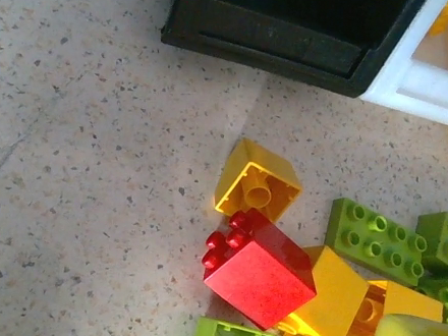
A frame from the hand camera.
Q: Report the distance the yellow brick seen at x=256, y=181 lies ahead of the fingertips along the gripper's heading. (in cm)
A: 10.7
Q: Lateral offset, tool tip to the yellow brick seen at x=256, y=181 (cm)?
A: 3.8 to the right
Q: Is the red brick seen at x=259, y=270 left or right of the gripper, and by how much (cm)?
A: 3.4 to the right
